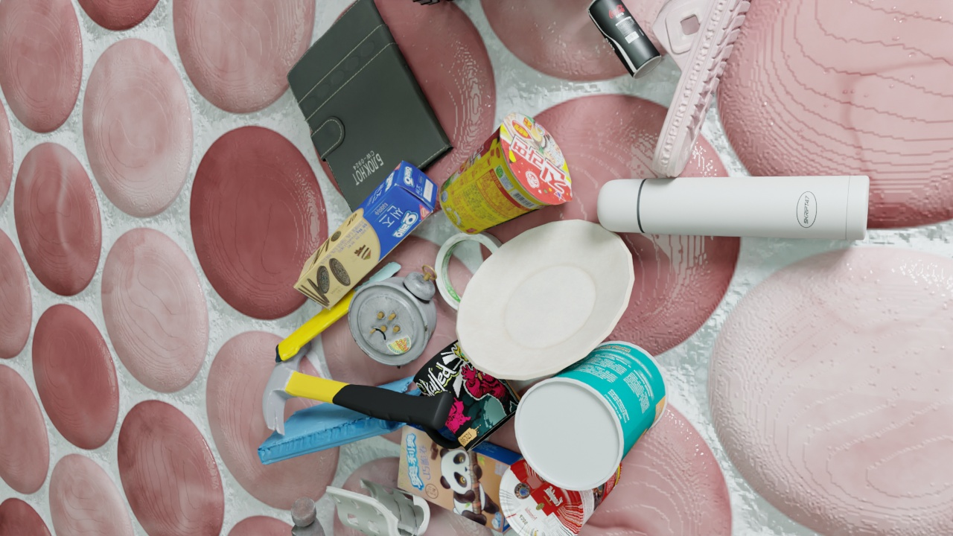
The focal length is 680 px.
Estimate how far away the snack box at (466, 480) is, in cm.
80.8
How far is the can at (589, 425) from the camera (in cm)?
64.6
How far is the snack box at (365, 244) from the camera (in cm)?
80.4
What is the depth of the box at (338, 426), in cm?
85.6
